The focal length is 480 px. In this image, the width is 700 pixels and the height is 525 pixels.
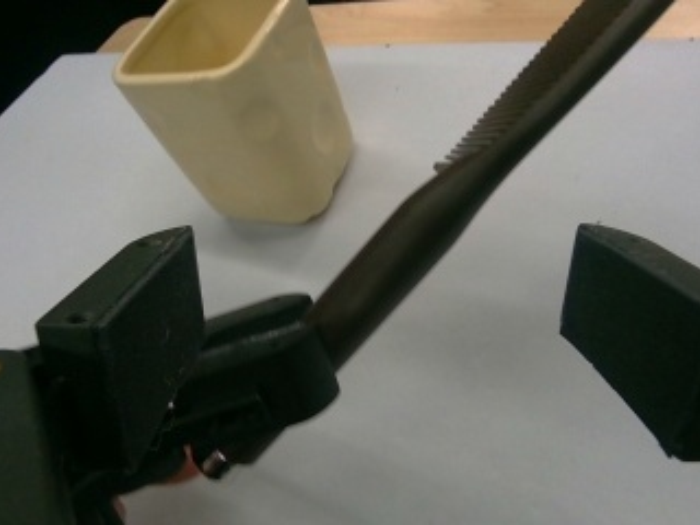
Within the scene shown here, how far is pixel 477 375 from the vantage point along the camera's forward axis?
212mm

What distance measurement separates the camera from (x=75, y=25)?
1132mm

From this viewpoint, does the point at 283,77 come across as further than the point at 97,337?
Yes

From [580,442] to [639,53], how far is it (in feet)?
0.812

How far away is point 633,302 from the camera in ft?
0.261

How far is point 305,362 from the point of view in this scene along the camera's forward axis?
120mm

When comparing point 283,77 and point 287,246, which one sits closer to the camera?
point 283,77

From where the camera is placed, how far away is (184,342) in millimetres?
92

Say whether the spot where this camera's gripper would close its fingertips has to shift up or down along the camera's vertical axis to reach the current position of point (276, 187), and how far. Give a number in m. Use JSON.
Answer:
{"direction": "up", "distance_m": 0.047}

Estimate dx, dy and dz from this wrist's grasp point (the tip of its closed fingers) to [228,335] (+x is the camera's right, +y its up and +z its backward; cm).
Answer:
(-4.4, -1.5, -2.5)

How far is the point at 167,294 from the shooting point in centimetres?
8.5

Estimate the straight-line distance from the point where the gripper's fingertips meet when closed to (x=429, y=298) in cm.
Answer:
13.2

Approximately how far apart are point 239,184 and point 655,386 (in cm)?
22.3

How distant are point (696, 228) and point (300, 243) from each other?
0.661 ft

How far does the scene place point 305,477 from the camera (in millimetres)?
207

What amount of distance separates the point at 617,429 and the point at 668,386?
0.134 meters

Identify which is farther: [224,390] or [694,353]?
[224,390]

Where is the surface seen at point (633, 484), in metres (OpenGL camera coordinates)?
(0.104, -0.082, -0.174)

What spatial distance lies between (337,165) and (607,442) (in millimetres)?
196

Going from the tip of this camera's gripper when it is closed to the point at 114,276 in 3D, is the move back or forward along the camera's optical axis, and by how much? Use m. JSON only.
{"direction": "back", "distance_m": 0.033}

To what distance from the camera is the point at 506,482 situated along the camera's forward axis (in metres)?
0.186

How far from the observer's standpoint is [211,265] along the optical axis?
0.293 metres

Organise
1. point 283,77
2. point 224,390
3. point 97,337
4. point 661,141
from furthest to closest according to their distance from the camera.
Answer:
point 661,141
point 283,77
point 224,390
point 97,337

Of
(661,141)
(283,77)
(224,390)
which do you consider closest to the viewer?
(224,390)

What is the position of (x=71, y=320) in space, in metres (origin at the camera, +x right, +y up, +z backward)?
(-0.040, -0.008, -0.067)

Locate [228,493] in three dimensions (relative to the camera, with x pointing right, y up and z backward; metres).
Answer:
(-0.054, -0.104, -0.212)

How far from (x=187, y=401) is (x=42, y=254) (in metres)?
0.297
